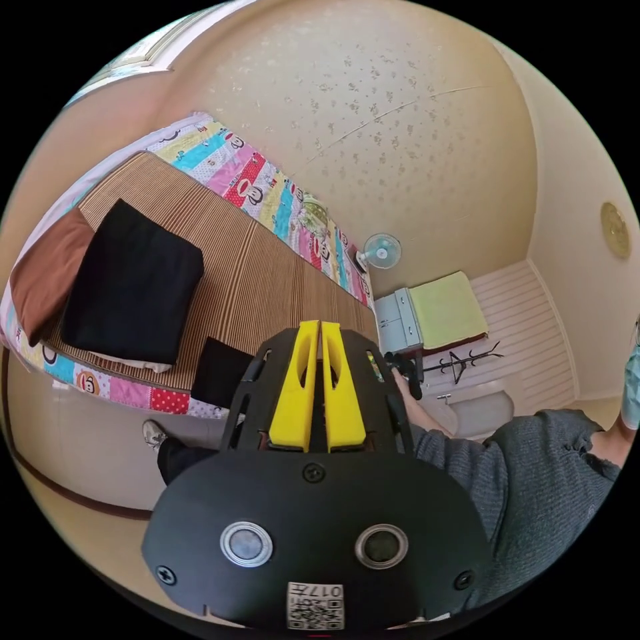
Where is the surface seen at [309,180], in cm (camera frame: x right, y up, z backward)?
(-9.8, 105.2, -111.7)

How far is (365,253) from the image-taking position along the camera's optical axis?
1.64 metres

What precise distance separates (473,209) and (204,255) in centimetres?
220.9

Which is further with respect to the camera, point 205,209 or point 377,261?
point 377,261

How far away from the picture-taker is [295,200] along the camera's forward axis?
1066mm

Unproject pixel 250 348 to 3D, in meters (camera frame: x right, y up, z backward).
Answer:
(-0.224, -0.068, -0.555)

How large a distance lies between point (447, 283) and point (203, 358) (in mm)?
2732

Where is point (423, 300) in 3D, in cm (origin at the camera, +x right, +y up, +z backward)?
(135.7, 34.9, -232.0)

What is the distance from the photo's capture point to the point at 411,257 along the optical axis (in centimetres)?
194.2

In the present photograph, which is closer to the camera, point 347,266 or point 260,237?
point 260,237

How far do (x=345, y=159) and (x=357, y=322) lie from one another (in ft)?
3.82

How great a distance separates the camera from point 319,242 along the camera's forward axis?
119.1 centimetres

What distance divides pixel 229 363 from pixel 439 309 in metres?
2.48

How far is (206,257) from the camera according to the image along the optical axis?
1.642ft

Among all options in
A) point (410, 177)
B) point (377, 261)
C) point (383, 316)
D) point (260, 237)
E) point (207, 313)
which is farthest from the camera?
point (383, 316)

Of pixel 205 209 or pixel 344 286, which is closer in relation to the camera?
pixel 205 209

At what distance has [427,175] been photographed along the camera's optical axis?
3.463 feet

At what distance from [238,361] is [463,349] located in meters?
2.63

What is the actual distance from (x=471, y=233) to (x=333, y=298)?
1.84 metres

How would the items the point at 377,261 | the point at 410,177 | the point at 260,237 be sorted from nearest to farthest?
the point at 260,237 → the point at 410,177 → the point at 377,261

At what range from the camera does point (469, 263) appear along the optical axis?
1.96 meters

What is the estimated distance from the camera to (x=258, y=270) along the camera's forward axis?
0.68 metres

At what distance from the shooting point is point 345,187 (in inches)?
46.97
